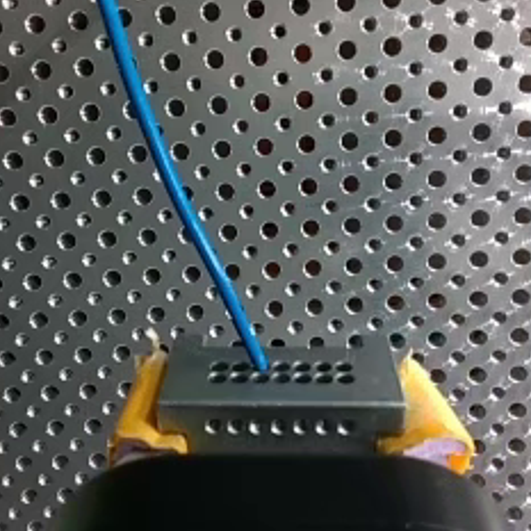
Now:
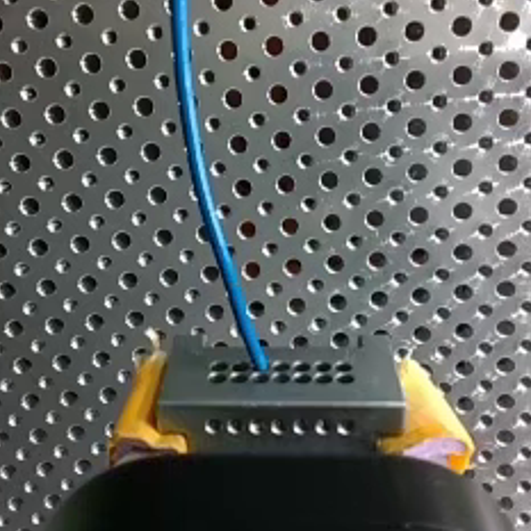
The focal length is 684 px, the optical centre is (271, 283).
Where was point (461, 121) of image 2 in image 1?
[479, 175]
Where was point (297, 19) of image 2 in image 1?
[327, 75]
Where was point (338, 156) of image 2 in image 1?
[361, 203]
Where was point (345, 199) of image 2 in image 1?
[366, 244]
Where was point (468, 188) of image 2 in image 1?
[484, 237]
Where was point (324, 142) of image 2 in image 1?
[349, 190]
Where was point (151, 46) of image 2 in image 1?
[190, 96]
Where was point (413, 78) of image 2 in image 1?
[435, 133]
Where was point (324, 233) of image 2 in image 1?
[346, 276]
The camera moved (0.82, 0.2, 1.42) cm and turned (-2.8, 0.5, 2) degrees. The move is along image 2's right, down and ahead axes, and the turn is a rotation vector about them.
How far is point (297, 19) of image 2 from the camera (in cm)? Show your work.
Same point in image 1: (327, 75)
Lens distortion: small
With the camera's turn undone = (327, 75) rotated by (2.8, -0.5, -2) degrees = (314, 36)
Disparity in x = 314 - 297 = 17 px
Pixels from centre = 314 - 271 = 43 px
Depth = (focal length * move right - pixels from centre * move ahead) / disparity = (684 * 0.82 - 43 * 1.42) / 17 = (560.88 - 61.06) / 17 = 499.82 / 17 = 29.4 cm
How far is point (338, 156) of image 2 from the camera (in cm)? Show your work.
Same point in image 1: (361, 203)
Lens distortion: small
With the camera's turn undone = (361, 203) rotated by (2.8, -0.5, -2) degrees = (352, 166)
Disparity in x = 352 - 338 = 14 px
Pixels from centre = 352 - 271 = 81 px
Depth = (focal length * move right - pixels from centre * move ahead) / disparity = (684 * 0.82 - 81 * 1.42) / 14 = (560.88 - 115.02) / 14 = 445.86 / 14 = 31.8 cm
